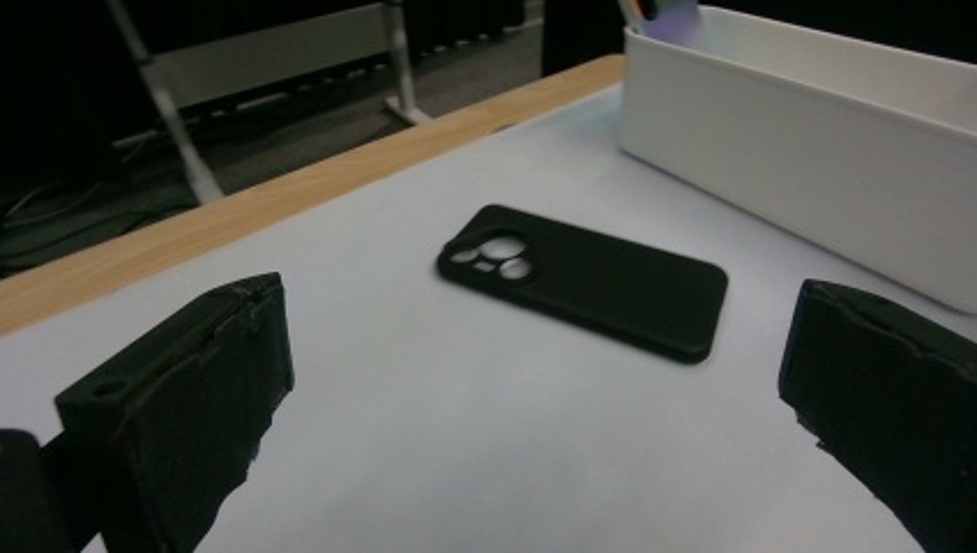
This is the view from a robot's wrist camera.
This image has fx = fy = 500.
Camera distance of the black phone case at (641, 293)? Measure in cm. 28.1
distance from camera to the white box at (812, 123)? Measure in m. 0.283
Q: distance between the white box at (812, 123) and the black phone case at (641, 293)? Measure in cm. 13.8
